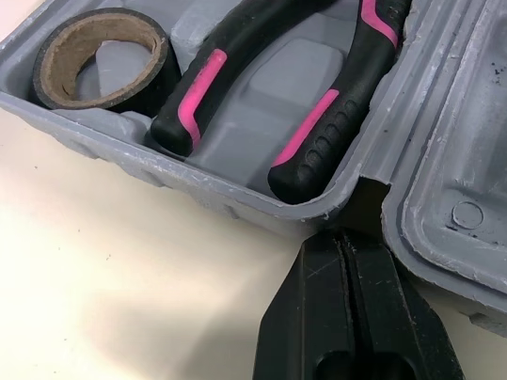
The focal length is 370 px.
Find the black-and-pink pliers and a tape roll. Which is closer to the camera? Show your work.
Black-and-pink pliers: pixel (299, 175), depth ≈ 8.7 cm
Tape roll: pixel (76, 40), depth ≈ 11.8 cm
Depths: 8.7 < 11.8
Closer: black-and-pink pliers
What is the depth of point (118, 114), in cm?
10.0
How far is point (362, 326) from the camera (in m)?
0.06
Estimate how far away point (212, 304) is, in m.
0.10
